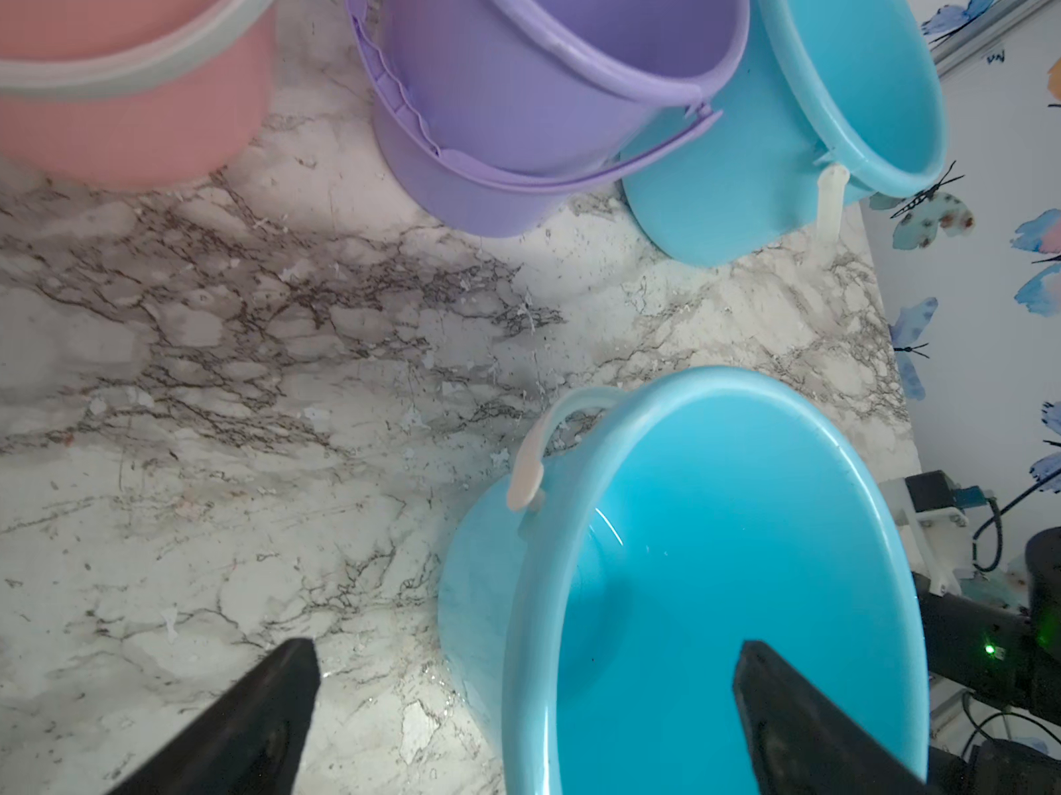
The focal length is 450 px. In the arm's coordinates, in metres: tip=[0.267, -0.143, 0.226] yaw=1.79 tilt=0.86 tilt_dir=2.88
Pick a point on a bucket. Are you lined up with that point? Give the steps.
Bucket: pixel (703, 584)
Where the gripper would land, going straight down: (362, 580)
Gap right in the picture ≈ 0.189 m
Gap up in the picture ≈ -0.004 m
Picture right, in the arm's axes = (cos(yaw), sin(yaw)) = (cos(1.79), sin(1.79)) = (-0.217, 0.976)
Picture up, in the arm's axes = (-sin(yaw), cos(yaw)) = (-0.976, -0.217)
Move = gap right · picture right + gap up · picture up = 0.189 · (-0.217, 0.976) + (-0.004) · (-0.976, -0.217) = (-0.037, 0.185) m
New position = tip + move = (0.267, -0.143) + (-0.037, 0.185) = (0.230, 0.042) m
Distance to move = √((-0.037)² + 0.185²) = 0.189 m
Lined up (within 0.02 m)? 0.189 ≥ 0.02, so no
